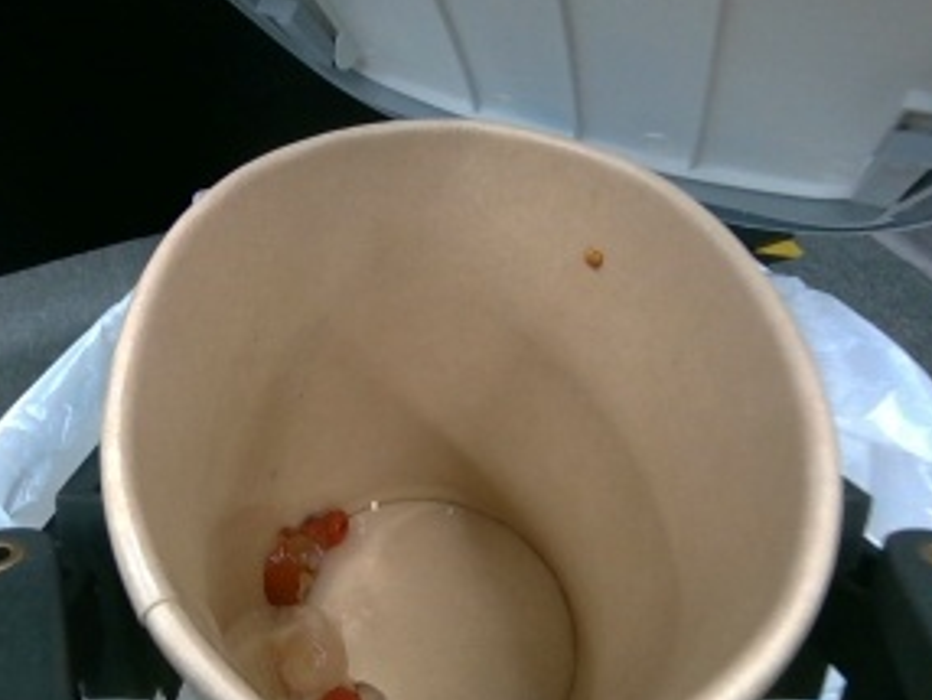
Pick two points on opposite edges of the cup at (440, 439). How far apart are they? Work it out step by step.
Physical size ≈ 7.3 cm
Edges: (102, 439), (832, 439)
Size in pixels = 832 - 102 = 730 px
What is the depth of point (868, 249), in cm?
144.7
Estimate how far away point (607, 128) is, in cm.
19.3
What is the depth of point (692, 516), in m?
0.092
